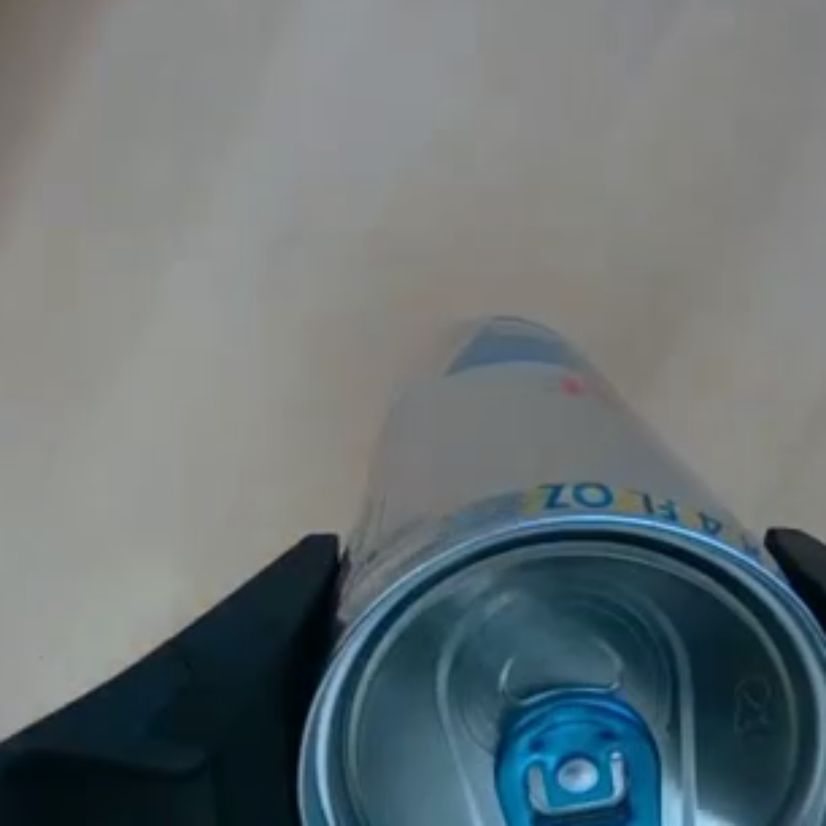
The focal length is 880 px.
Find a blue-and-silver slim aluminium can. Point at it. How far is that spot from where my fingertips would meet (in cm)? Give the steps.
Where the fingertips would meet: at (520, 573), depth ≈ 11.0 cm
Blue-and-silver slim aluminium can: at (584, 738), depth ≈ 7.7 cm
Forward = object depth - fingertip depth = 7.7 - 11.0 = -3.3 cm
Right of the fingertips ≈ 0.3 cm
Down from the fingertips ≈ 0.9 cm
Distance = √(forward² + right² + down²) = √((-3.3)² + 0.3² + 0.9²) = 3.4 cm
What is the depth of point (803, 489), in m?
0.263
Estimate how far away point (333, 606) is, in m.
0.086
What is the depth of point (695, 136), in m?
0.245
